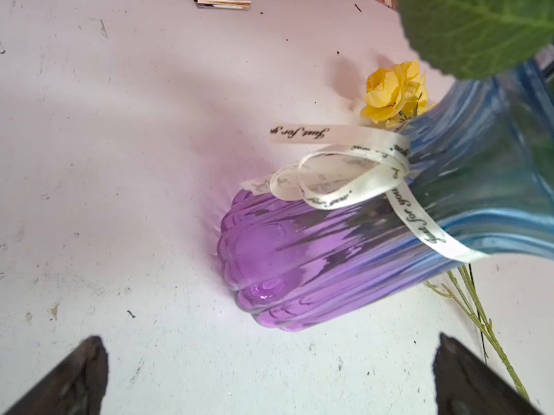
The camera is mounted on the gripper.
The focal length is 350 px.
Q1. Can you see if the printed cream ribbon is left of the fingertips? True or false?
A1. false

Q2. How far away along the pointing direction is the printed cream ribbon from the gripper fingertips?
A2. 3.0 inches

